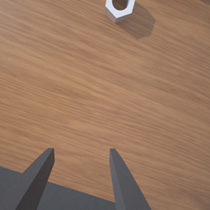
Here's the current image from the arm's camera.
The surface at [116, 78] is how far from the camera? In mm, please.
229 millimeters.
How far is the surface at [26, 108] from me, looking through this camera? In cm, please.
22.7 centimeters.
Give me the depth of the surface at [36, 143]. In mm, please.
246 millimeters.
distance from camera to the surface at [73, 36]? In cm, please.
20.4 centimeters.
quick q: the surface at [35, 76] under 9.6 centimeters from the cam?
Nope.
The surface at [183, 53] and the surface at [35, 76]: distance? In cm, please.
25.5 centimeters.
